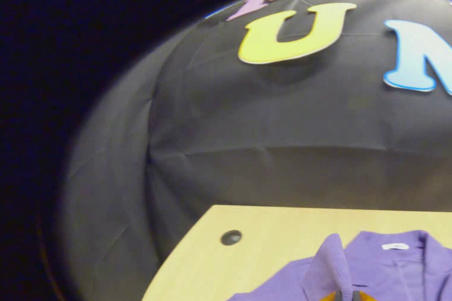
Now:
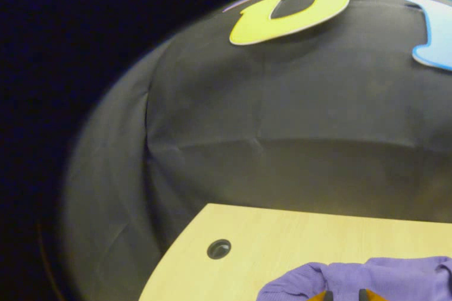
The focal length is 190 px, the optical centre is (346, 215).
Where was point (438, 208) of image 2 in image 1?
[409, 198]
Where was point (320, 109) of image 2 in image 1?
[313, 123]
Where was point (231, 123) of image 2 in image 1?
[239, 133]
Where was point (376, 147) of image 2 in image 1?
[356, 151]
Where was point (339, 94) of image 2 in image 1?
[328, 112]
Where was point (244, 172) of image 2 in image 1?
[248, 175]
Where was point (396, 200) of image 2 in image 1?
[374, 194]
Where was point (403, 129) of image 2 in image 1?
[376, 137]
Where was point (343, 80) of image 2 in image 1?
[331, 101]
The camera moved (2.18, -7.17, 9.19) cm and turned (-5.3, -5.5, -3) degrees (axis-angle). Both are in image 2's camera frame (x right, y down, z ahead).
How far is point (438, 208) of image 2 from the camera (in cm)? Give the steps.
Match in image 1: (409, 198)
Lens distortion: too large to triangulate
Depth by eye ≈ 39.6 cm
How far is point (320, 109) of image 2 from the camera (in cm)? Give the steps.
Match in image 1: (313, 123)
Lens distortion: too large to triangulate
Depth by eye ≈ 29.8 cm
